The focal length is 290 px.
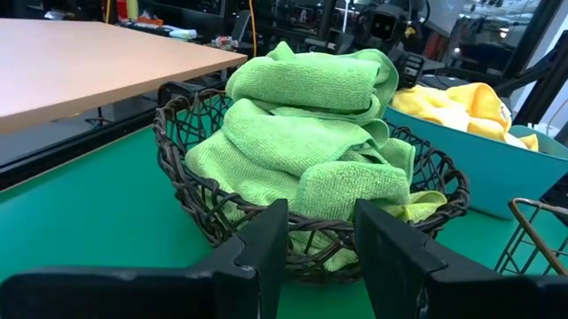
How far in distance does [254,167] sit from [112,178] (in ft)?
0.77

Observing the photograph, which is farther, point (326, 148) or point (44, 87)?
point (44, 87)

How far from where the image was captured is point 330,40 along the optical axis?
123.0 centimetres

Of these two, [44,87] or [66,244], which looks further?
[44,87]

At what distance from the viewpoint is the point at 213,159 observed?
9.14 inches

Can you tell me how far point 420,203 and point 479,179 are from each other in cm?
24.5

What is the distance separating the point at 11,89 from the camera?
0.48 metres

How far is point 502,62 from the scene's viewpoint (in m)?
3.12

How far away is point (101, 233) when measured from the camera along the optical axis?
0.28 m

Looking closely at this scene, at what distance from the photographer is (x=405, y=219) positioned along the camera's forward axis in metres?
0.24

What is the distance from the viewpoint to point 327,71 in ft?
0.82

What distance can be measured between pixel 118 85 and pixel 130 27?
6.139ft

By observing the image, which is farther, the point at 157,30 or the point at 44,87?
the point at 157,30

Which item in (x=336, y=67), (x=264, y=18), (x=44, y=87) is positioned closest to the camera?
(x=336, y=67)

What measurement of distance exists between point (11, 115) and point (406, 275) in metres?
0.55

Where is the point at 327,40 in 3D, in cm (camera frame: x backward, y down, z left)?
(-122.8, -52.3, -17.5)

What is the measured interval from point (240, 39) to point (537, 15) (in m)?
2.93

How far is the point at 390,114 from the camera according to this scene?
43.2cm

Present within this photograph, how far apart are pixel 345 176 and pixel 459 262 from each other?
0.441 ft

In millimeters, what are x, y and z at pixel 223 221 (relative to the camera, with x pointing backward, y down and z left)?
(-211, 44, 46)

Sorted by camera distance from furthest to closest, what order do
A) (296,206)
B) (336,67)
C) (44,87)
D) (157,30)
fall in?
(157,30)
(44,87)
(336,67)
(296,206)

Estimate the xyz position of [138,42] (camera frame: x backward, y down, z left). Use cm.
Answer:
(-109.1, -46.1, 56.9)

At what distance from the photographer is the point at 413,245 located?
0.223 ft
